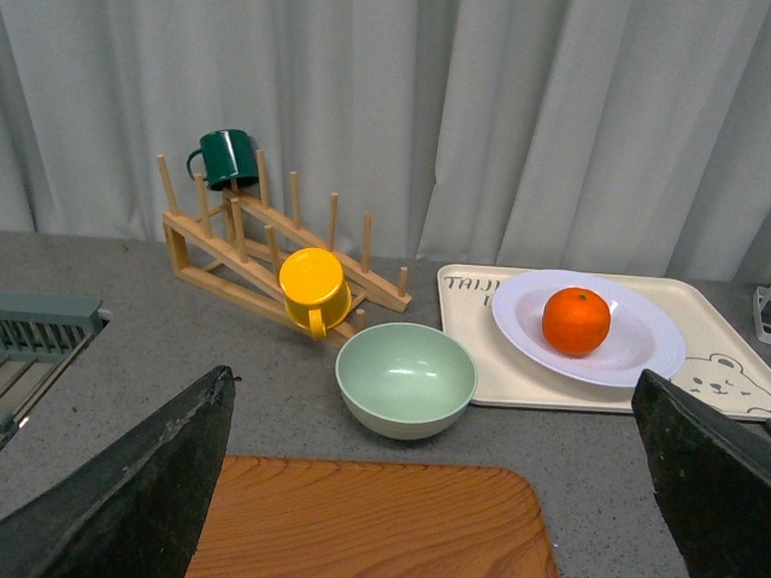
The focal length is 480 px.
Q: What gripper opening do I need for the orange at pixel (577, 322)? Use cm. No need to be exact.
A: Roughly 7 centimetres.
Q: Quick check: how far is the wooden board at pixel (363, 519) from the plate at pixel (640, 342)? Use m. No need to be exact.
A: About 0.42 metres, straight-line.
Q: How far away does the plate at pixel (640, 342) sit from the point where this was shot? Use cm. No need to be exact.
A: Roughly 60 centimetres.
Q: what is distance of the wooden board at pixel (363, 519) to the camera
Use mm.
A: 376 millimetres from the camera.
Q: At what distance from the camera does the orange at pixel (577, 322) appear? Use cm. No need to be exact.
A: Estimated at 53 centimetres.
